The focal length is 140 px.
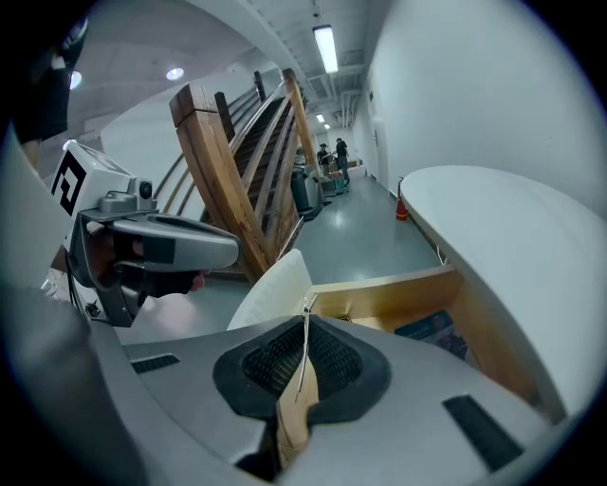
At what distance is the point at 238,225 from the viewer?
25.50 inches

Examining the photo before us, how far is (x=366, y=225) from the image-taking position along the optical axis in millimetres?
1633

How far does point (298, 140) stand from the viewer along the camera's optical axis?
1976 millimetres

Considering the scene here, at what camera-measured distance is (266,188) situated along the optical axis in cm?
100.3

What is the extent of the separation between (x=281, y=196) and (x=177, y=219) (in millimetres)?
1384

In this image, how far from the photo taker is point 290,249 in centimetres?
156.4

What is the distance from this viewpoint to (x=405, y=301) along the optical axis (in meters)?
0.210

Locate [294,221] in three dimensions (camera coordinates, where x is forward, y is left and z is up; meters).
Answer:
(1.720, 0.163, 0.289)

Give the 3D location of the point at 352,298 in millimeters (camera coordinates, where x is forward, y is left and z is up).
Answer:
(215, -70, -84)

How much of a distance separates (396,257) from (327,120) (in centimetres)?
497.7

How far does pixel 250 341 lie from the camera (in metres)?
0.062

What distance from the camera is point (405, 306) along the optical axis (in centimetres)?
21.6

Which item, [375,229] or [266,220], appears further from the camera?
[375,229]

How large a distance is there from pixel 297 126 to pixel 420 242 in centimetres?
239.5

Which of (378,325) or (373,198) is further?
(373,198)

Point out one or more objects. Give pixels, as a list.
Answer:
- thin metal pin (303, 347)

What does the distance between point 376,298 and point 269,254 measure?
76.2 cm

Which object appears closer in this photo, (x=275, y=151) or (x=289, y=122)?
(x=275, y=151)
